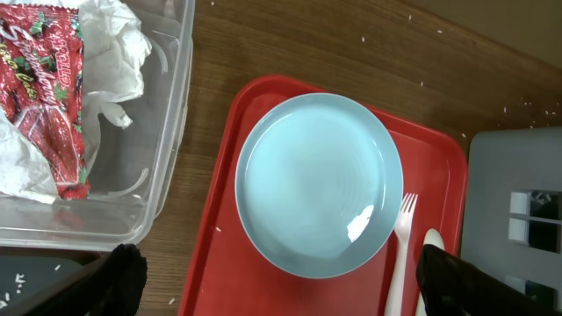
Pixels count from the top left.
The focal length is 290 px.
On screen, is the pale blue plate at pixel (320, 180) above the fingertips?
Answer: yes
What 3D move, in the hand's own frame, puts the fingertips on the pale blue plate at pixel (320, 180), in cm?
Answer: right: 4.2; down: 8.2; forward: 19.2
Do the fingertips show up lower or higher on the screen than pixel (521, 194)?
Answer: lower
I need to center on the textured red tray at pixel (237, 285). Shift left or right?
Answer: left
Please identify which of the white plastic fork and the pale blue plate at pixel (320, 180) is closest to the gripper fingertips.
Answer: pale blue plate
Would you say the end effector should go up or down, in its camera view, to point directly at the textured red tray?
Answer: down
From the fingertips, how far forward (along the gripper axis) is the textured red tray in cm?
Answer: 12.3
